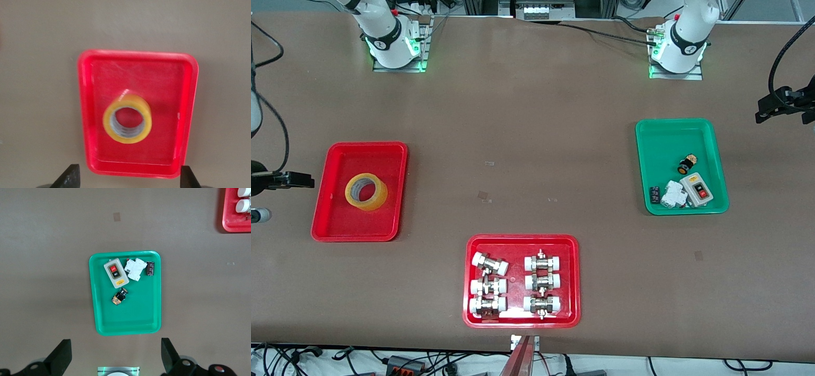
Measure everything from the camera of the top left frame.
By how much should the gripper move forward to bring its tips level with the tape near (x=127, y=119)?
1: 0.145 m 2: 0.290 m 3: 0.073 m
2
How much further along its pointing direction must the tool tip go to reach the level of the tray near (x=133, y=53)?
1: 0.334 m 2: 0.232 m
2
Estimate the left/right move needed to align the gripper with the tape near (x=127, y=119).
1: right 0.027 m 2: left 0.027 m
2
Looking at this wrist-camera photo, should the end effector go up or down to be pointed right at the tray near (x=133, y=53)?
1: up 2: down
1
